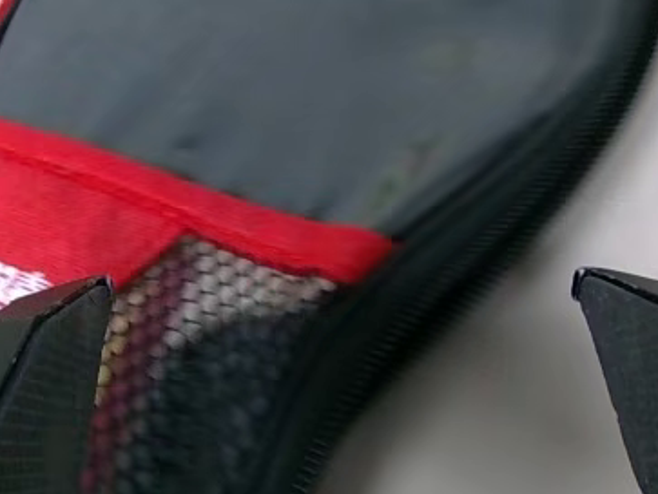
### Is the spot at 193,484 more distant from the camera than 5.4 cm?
Yep.

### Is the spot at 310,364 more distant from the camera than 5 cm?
Yep.

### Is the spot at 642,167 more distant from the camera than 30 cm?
Nope.

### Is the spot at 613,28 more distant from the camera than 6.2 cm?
Yep.

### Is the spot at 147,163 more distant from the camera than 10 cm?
Yep.

